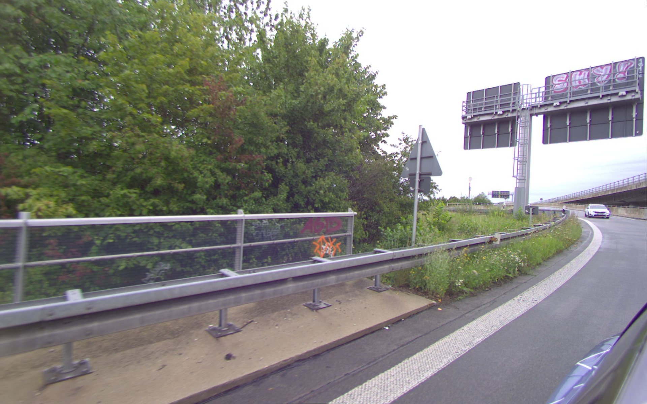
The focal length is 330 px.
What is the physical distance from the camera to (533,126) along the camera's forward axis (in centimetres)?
2169

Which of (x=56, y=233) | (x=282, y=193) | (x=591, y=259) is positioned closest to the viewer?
(x=56, y=233)

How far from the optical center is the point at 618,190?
176 feet

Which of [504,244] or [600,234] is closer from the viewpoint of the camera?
[504,244]

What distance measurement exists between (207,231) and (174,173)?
1.06 meters

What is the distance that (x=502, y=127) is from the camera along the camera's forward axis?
77.4 feet

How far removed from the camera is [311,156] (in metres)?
7.21

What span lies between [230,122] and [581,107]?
22955 mm

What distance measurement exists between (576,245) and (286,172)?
36.4 feet

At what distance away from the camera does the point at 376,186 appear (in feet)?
31.2

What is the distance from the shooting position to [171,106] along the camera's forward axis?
5304mm

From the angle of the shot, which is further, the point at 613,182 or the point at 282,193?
the point at 613,182

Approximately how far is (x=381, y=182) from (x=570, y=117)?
59.8 ft

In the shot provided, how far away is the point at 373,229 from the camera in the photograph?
8748 millimetres

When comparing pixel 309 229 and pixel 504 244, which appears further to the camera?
pixel 504 244

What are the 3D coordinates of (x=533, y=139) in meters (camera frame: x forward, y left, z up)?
(21.69, -13.92, 3.68)

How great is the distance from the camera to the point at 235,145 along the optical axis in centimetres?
573

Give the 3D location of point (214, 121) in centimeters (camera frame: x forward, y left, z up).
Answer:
(540, 169, 119)

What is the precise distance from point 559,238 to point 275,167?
983cm

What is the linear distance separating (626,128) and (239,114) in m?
23.2

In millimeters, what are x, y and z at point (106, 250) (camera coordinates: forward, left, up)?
(5085, 3231, -769)

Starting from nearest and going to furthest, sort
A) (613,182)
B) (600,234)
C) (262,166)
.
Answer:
(262,166) < (600,234) < (613,182)

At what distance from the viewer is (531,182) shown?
21.5 metres
